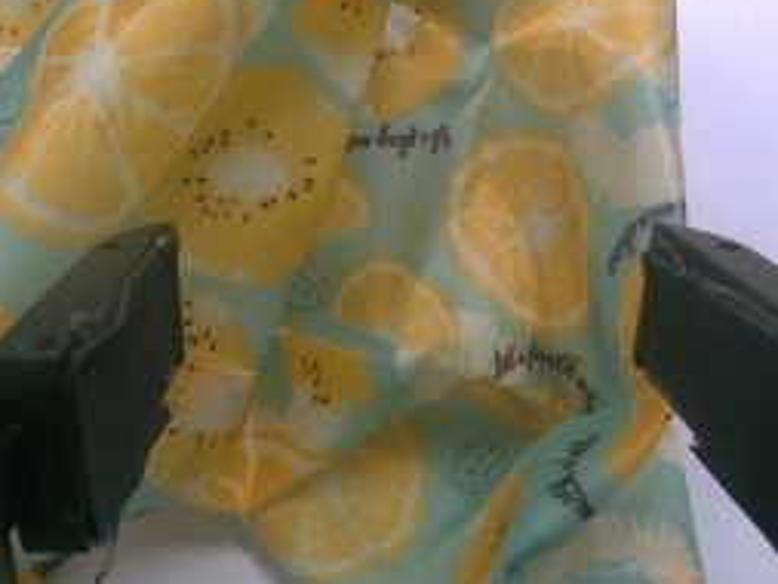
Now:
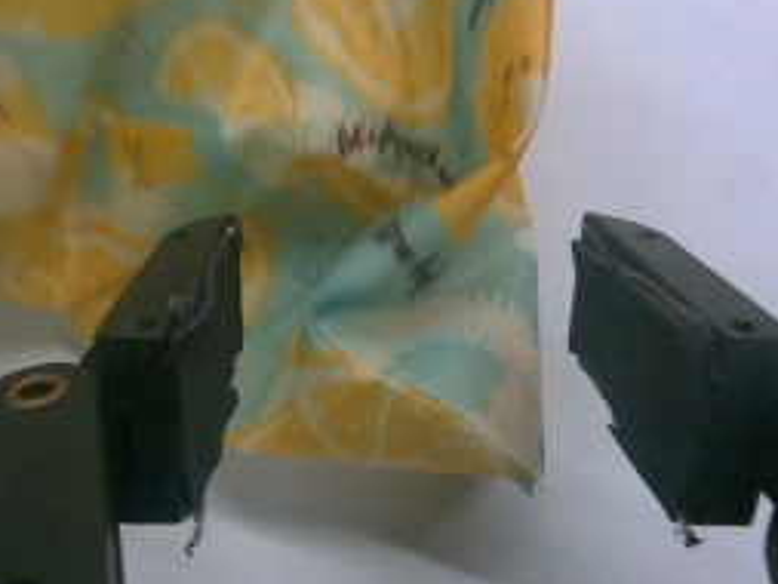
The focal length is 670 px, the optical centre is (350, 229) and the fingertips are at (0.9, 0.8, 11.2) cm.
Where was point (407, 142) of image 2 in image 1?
[548, 356]
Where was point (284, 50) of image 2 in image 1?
[444, 282]
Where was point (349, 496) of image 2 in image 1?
out of view
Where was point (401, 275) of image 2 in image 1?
[570, 514]
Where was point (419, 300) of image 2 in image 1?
[579, 529]
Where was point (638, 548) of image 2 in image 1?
out of view
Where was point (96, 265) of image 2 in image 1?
[274, 473]
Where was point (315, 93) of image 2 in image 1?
[473, 321]
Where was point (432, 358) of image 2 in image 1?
out of view
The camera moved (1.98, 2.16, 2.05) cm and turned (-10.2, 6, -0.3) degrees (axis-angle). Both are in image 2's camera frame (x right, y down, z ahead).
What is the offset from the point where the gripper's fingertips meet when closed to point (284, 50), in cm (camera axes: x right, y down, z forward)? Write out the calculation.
Match in image 1: (444, 282)
Lens distortion: small
With the camera's turn undone = (444, 282) rotated by (10.2, -6, 0.3) degrees = (373, 163)
Parallax in y = 163 - 50 = 113 px
Pixels from centre = 163 - 229 = -66 px
Depth = (focal length × move down - pixels from centre × move ahead) / parallax = (670 × 2.16 - (-66) × 2.05) / 113 = (1447.2 - (-135.3)) / 113 = 1582.5 / 113 = 14.0 cm
Right of the camera = (x - centre x) × depth / focal length = (284 - 350) × 14.0 / 670 = -1.4 cm
Down from the camera = (y - centre y) × depth / focal length = (50 - 229) × 14.0 / 670 = -3.7 cm
From the fingertips = (right, down, depth) - fingertips = (-1.4, -3.7, 14.0) - (0.9, 0.8, 11.2) = (-2.3, -4.5, 2.8) cm
Is that point where the fingertips would close? no
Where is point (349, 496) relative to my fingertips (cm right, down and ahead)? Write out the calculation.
Match in image 1: out of view, so can't triangulate
Depth ≈ 14.0 cm
Right of the camera = (x - centre x) × depth / focal length = (349 - 350) × 14.0 / 670 = 0.0 cm
Down from the camera = (y - centre y) × depth / focal length = (496 - 229) × 14.0 / 670 = 5.6 cm
From the fingertips = (right, down, depth) - fingertips = (0.0, 5.6, 14.0) - (0.9, 0.8, 11.2) = (-0.9, 4.8, 2.8) cm
Is that point where the fingertips would close? no
